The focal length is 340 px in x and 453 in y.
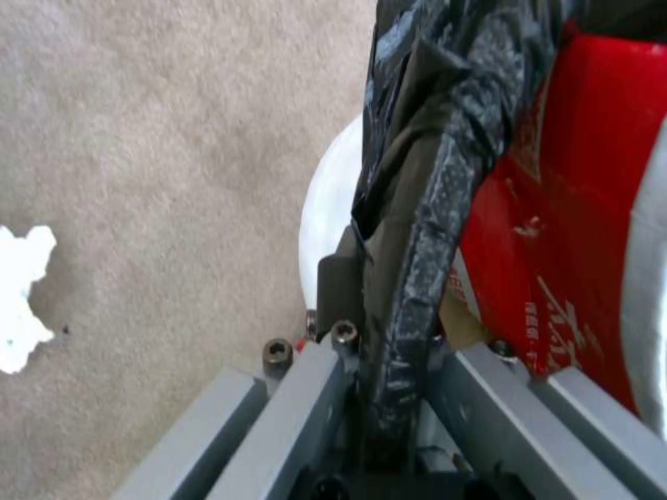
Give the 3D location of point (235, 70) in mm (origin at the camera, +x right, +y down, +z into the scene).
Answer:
(-128, -179, 448)

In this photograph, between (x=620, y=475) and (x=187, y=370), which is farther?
(x=187, y=370)

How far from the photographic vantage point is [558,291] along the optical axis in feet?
0.40

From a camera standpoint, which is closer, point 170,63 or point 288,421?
point 288,421

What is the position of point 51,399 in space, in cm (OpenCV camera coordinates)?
(-27.7, 11.0, 33.1)

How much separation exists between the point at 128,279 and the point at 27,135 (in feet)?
0.45

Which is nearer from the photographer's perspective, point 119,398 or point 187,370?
point 119,398

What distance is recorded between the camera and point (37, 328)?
0.31 metres

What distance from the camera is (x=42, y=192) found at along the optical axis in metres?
0.33

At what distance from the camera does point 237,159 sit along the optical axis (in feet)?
1.47

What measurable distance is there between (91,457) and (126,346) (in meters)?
0.09

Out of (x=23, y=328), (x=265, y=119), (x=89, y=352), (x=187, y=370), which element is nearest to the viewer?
(x=23, y=328)

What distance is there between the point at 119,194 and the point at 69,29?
133 millimetres

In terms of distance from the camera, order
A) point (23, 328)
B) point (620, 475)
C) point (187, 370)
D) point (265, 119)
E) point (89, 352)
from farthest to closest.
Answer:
1. point (265, 119)
2. point (187, 370)
3. point (89, 352)
4. point (23, 328)
5. point (620, 475)

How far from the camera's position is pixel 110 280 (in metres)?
0.36

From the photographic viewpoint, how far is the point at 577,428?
0.08 m

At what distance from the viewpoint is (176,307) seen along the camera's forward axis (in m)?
0.40

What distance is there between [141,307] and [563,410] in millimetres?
401

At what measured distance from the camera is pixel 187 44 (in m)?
0.41

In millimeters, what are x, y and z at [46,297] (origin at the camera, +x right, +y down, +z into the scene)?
(-281, 35, 331)

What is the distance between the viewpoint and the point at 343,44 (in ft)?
1.79

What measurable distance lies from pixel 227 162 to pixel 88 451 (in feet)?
0.93

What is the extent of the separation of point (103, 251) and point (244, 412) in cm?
35.8
